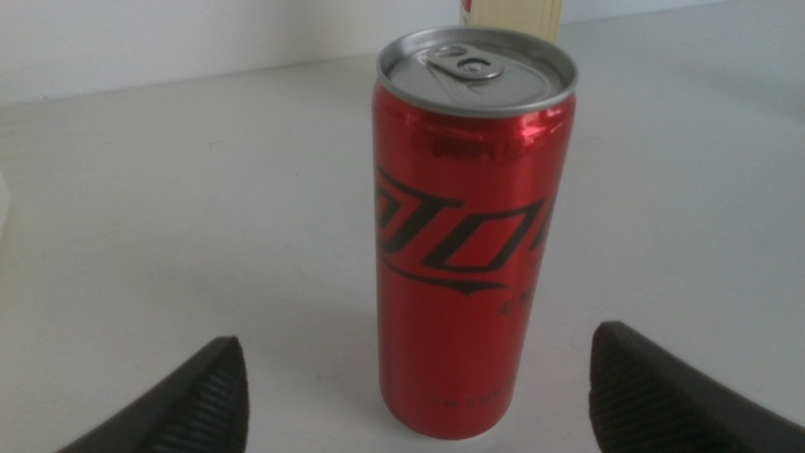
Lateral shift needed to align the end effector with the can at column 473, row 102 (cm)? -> The lateral shift required before the jaws line up with the can at column 473, row 102 is 1.2 cm to the right.
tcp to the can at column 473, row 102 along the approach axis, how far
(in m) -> The forward distance from the fingertips along the gripper's pointing direction to the can at column 473, row 102 is 0.033 m.
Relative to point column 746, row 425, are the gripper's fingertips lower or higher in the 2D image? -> In the 2D image, the gripper's fingertips appear higher than point column 746, row 425.
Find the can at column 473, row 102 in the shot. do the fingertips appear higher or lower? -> In the shot, the fingertips appear lower than the can at column 473, row 102.
